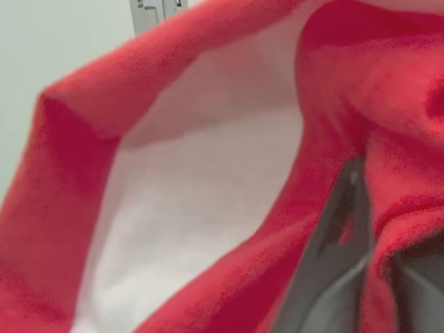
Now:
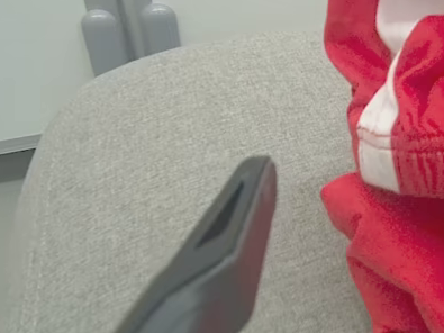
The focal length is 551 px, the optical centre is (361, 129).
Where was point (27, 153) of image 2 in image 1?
hidden
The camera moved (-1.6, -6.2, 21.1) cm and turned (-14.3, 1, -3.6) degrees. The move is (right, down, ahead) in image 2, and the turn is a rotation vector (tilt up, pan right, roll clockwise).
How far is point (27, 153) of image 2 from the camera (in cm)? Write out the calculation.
In image 1: hidden, so can't triangulate
Depth ~ 78.1 cm
